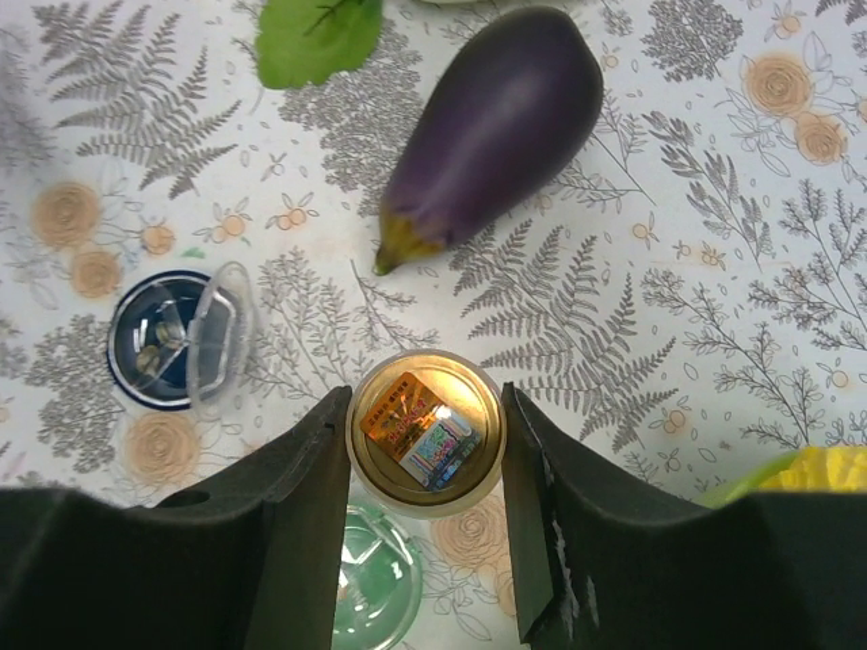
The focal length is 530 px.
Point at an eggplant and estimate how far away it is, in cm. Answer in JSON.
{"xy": [510, 114], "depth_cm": 24.3}
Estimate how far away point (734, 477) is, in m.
0.281
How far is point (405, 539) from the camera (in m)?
0.265
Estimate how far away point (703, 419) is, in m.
0.285
